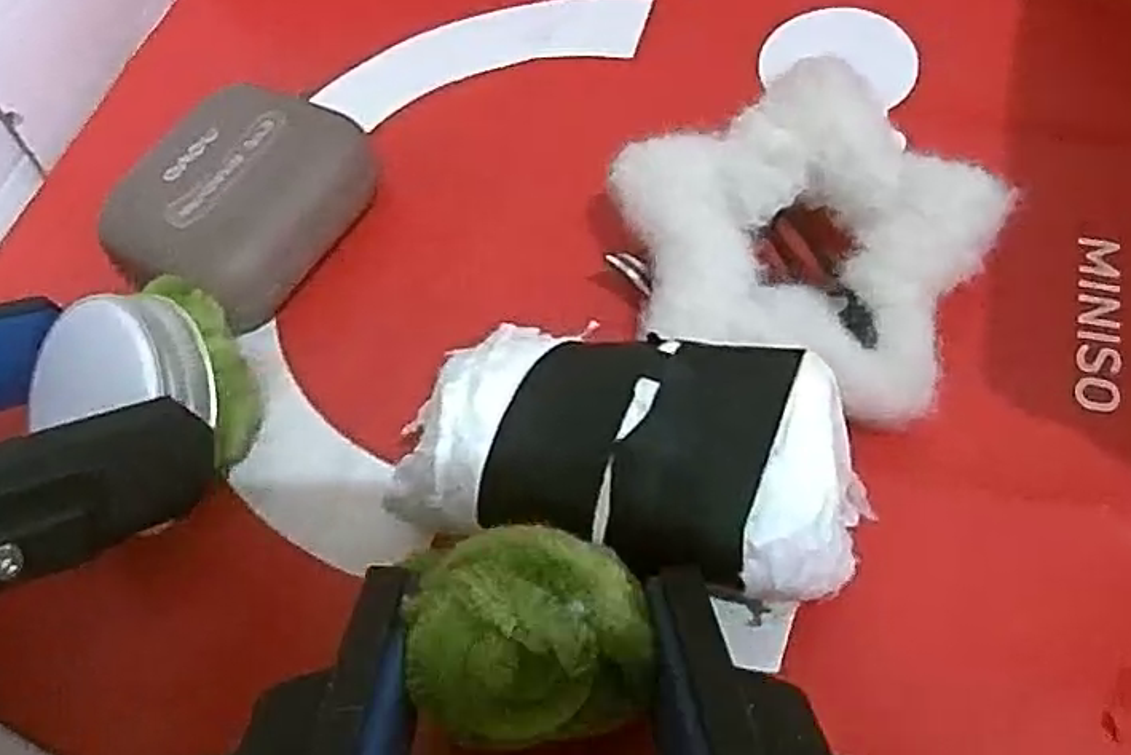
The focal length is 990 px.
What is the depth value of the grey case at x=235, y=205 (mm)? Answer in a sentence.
In this image, the depth of the grey case at x=235, y=205 is roughly 173 millimeters.
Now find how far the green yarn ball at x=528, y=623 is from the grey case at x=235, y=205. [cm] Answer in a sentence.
The Euclidean distance from the grey case at x=235, y=205 to the green yarn ball at x=528, y=623 measures 10.3 centimeters.
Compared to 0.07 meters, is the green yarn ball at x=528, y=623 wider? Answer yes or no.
No
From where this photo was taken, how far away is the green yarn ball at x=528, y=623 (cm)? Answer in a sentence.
From where the picture was taken, the green yarn ball at x=528, y=623 is about 10.4 centimeters away.
